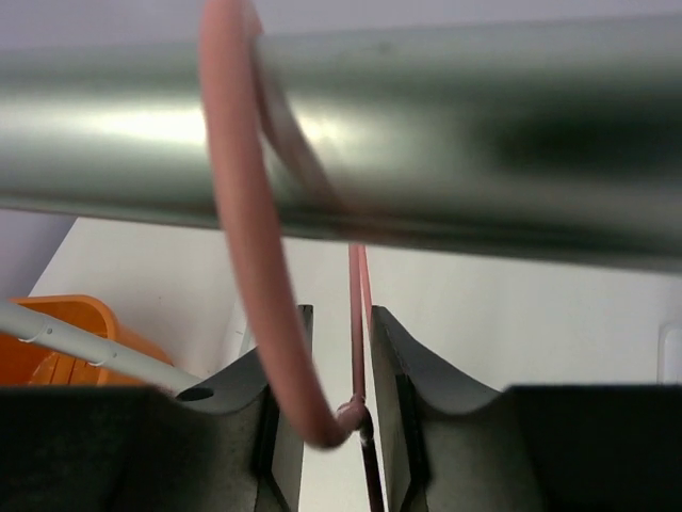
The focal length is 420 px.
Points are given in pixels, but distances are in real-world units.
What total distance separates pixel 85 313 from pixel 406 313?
412 mm

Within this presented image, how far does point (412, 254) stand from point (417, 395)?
1.806 feet

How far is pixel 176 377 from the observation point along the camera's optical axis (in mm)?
443

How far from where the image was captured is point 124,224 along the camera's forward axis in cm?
76.3

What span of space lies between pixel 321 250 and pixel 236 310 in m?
0.158

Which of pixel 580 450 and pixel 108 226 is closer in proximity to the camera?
pixel 580 450

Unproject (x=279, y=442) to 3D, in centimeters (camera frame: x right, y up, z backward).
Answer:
(-1.2, -3.3, -7.6)

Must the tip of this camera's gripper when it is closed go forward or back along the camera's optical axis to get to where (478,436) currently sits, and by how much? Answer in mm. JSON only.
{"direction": "back", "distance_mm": 107}

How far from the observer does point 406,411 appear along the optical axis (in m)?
0.070

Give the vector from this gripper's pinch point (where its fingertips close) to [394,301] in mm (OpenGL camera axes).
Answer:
(71, -38, -438)

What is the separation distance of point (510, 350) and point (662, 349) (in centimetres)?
16.7

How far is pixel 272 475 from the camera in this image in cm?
6.7

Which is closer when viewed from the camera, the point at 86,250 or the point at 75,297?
the point at 75,297

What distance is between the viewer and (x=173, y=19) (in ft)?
1.404

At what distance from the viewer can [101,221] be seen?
0.778m

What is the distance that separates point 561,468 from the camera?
0.030m

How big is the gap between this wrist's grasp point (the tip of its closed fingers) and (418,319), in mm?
434

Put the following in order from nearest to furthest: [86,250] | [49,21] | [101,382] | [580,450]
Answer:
[580,450] → [101,382] → [49,21] → [86,250]

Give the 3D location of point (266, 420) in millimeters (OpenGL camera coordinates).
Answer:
(-12, -25, -65)

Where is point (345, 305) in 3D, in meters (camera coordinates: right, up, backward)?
(0.001, -0.064, -0.600)

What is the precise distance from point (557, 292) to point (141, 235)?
678mm

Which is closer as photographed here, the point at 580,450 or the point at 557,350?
the point at 580,450

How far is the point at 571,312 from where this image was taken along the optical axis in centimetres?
53.0

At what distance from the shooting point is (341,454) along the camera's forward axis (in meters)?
0.509

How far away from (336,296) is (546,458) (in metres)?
0.580

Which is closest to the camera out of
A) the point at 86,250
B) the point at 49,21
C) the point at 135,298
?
the point at 49,21

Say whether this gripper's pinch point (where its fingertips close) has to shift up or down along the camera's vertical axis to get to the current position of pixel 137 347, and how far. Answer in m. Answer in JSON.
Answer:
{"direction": "down", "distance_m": 0.089}
